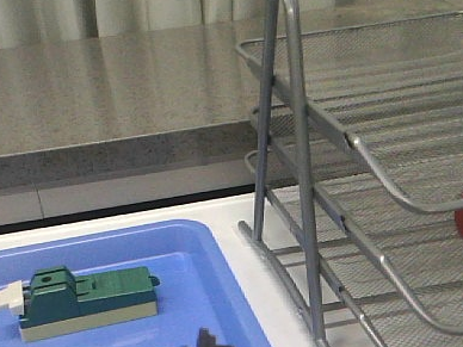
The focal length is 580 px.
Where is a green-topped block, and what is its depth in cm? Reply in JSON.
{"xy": [62, 302], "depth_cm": 50.0}
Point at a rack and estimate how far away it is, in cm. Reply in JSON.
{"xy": [388, 119], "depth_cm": 50.3}
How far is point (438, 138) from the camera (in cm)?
47.6
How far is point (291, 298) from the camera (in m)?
0.504
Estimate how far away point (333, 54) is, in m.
0.613
